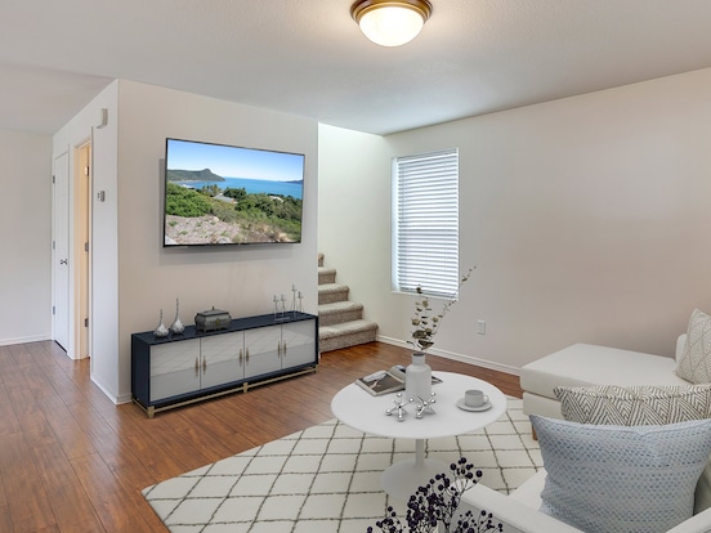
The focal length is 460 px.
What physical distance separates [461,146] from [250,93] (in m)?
2.11

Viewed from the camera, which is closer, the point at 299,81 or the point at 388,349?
the point at 299,81

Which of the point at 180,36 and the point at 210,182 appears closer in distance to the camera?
the point at 180,36

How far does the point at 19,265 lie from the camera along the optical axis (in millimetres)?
5516

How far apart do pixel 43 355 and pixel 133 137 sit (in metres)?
2.91

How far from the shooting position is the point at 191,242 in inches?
150

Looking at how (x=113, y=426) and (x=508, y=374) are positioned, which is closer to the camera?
(x=113, y=426)

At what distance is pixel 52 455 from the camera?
2831 millimetres

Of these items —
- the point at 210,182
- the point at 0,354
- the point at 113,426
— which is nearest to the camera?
the point at 113,426

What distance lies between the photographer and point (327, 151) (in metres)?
6.19

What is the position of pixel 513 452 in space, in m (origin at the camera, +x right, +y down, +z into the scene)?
(0.95, 1.12, 2.73)

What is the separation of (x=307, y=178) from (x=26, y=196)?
350cm

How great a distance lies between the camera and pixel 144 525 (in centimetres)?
215

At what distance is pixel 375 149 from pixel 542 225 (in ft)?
7.54

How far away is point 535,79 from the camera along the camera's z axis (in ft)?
10.9

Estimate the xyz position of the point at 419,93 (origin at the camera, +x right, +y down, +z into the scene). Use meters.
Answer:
(0.52, -1.42, 3.69)

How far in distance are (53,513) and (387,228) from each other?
3.96 metres

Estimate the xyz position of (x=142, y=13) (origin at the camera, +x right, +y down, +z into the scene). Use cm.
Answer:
(-111, -132, 240)

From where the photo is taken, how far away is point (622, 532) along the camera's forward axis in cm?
106

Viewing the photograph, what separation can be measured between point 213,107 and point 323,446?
114 inches

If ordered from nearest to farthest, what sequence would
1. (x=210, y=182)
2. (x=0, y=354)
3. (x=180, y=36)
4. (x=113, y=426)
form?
(x=180, y=36) → (x=113, y=426) → (x=210, y=182) → (x=0, y=354)

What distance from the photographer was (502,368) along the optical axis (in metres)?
4.33

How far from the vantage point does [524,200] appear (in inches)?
162
